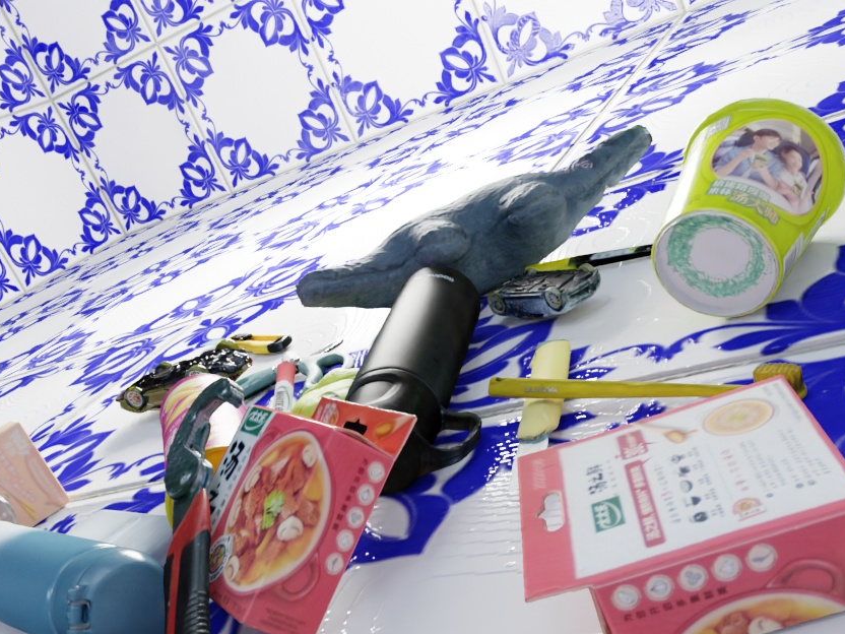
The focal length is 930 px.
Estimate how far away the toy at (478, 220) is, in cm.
83.1
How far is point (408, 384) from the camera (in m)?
0.621
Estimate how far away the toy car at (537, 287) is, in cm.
73.3
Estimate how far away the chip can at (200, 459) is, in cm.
66.0
